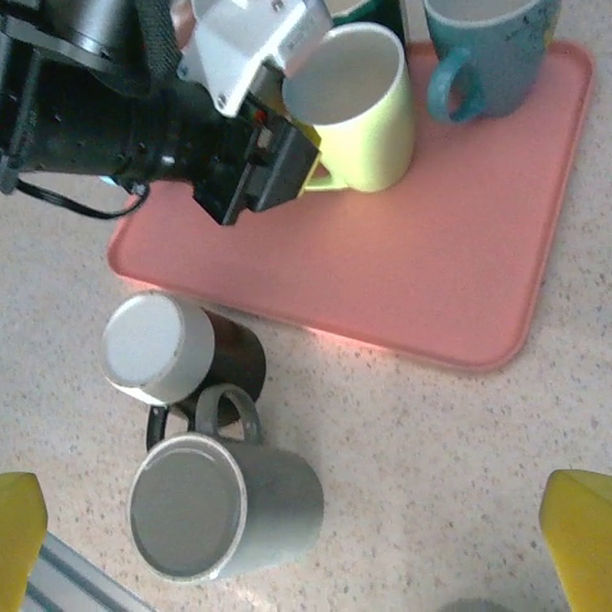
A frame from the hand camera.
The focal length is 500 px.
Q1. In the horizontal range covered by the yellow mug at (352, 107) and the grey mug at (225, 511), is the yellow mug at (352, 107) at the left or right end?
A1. Right.

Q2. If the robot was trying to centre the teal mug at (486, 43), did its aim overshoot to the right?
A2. No.

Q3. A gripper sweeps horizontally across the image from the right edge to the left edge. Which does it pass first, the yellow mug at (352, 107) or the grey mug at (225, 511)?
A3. The yellow mug.

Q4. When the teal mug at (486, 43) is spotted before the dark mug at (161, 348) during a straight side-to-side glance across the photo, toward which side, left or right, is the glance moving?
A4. Left.

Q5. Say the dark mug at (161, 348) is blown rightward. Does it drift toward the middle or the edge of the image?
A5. The middle.

